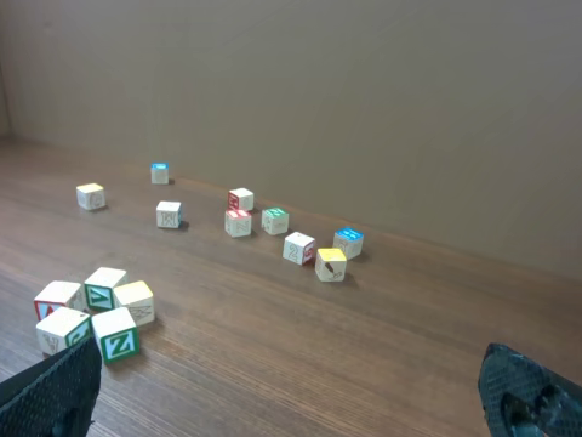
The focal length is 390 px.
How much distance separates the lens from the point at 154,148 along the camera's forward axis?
2.605 ft

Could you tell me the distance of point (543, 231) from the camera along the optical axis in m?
0.551

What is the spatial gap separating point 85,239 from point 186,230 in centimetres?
13.1

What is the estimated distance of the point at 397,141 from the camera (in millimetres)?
593

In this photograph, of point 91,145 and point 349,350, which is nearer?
point 349,350

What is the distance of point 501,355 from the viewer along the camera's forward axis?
0.086m

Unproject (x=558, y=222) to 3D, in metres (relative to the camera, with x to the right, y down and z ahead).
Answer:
(0.370, 0.006, 0.539)

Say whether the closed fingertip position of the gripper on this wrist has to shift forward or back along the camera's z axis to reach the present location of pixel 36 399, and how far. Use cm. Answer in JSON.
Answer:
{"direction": "back", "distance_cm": 2.4}

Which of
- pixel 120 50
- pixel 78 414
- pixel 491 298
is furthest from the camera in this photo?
pixel 120 50

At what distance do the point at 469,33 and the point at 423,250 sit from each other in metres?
0.303

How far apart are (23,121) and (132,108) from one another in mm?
354

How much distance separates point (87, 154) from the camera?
854 mm

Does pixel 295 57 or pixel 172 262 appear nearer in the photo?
pixel 172 262

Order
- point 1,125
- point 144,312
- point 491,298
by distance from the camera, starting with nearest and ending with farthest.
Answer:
point 144,312, point 491,298, point 1,125

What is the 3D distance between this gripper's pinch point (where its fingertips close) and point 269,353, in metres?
0.283

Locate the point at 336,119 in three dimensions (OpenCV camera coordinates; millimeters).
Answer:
(72, -156, 620)

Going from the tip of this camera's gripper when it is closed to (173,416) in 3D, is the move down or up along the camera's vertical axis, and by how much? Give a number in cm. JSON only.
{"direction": "down", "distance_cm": 11.4}

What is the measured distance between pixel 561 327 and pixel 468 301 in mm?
102

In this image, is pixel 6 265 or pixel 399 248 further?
pixel 399 248

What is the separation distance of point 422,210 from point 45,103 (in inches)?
33.05

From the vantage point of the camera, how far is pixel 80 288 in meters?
0.379

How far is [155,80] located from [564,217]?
70.9 centimetres

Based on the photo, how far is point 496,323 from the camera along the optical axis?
17.39 inches

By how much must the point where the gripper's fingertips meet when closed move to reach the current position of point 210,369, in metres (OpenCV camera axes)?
(-0.069, 0.096, 0.244)

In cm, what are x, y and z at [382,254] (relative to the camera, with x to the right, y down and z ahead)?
(13.1, 5.1, 56.5)

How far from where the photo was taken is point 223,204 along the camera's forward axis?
0.676m

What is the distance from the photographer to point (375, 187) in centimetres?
63.1
